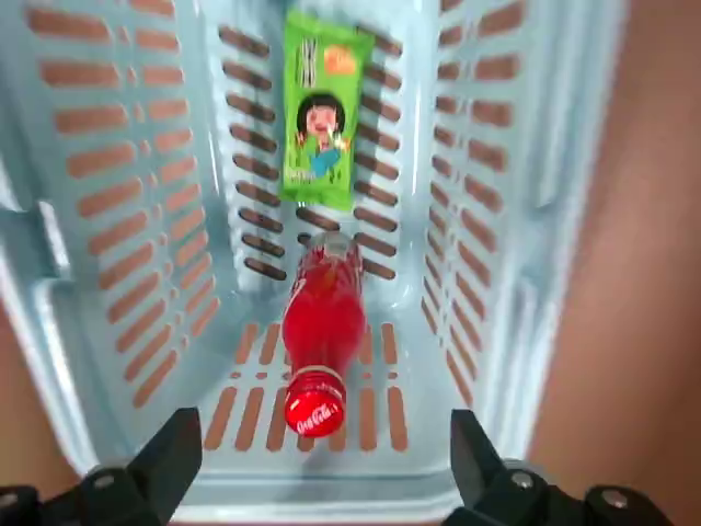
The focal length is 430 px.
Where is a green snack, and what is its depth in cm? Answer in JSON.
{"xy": [320, 110], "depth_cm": 28.3}
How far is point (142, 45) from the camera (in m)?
0.237
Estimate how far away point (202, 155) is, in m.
0.314
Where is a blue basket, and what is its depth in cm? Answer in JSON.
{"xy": [100, 218], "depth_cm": 20.9}
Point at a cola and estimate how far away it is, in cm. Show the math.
Position in the image: (320, 330)
Edge pixels: (282, 327), (359, 343)
Span in the image = √((359 − 282)² + (343 − 327)²) = 79 px
Real span ≈ 4.6 cm
Distance from the camera = focal length × real span ÷ span in the image = 430 × 4.6 ÷ 79 = 25.0 cm
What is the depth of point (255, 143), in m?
0.323
